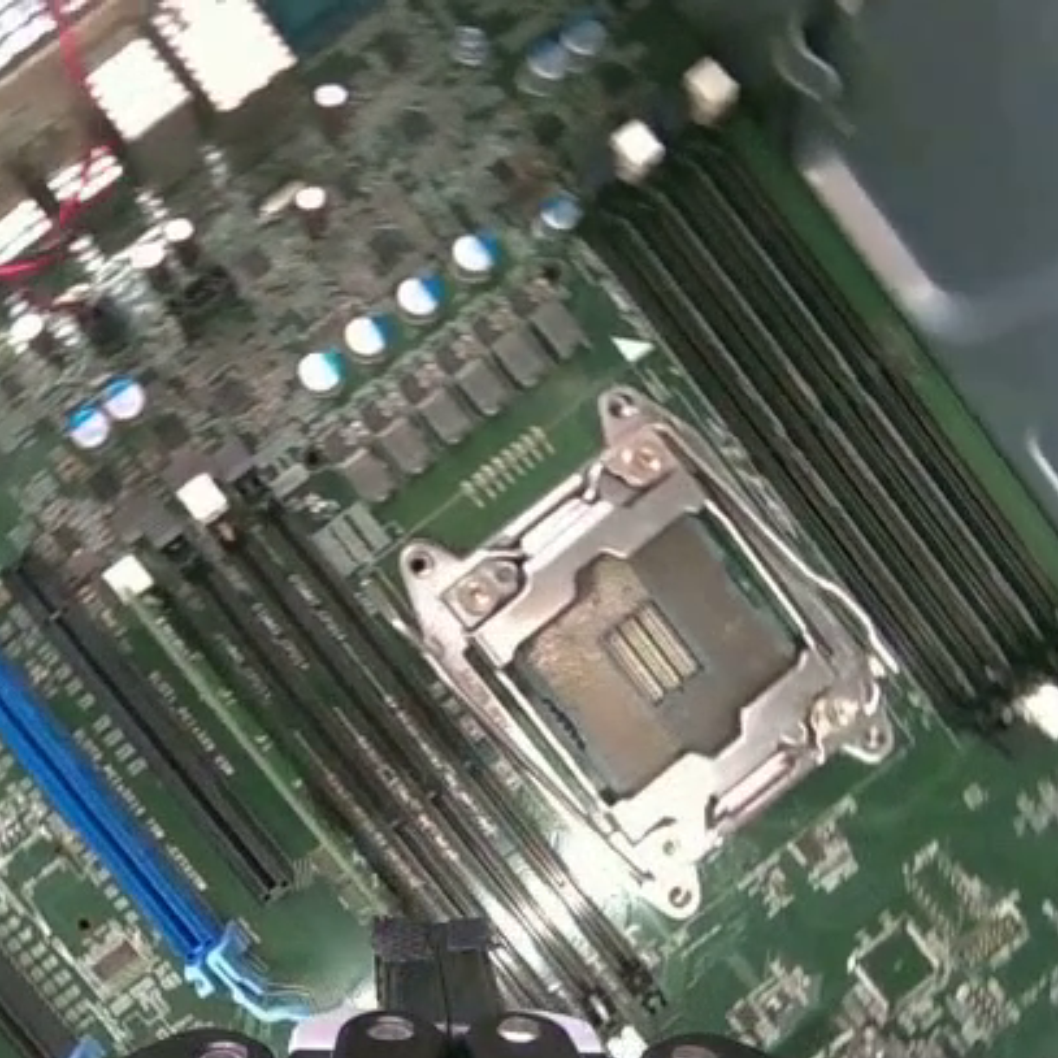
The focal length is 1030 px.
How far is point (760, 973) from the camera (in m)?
0.232
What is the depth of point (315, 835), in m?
0.227
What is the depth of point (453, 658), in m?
0.226
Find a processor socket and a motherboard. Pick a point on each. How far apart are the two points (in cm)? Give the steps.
Processor socket: at (643, 638), depth ≈ 22.6 cm
Motherboard: at (453, 513), depth ≈ 22.6 cm
Gap in the image plane ≈ 5.0 cm
Depth gap = 22.6 - 22.6 = 0.0 cm
Straight-line distance = √(gap in the image plane² + depth gap²) = √(5.0² + 0.0²) = 5.0 cm
